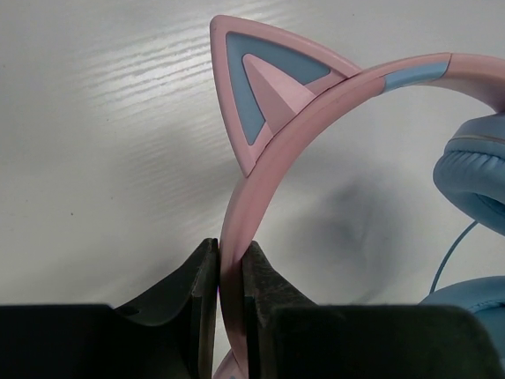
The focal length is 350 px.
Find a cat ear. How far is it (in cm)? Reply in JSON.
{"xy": [271, 70], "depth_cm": 11.7}
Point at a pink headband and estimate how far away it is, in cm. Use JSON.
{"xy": [297, 110], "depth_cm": 11.9}
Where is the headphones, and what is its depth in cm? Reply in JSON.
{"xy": [283, 86], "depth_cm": 11.8}
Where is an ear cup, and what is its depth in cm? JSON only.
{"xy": [479, 170], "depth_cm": 13.3}
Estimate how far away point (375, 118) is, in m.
0.229
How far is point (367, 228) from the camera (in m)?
0.234
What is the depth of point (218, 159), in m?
0.196
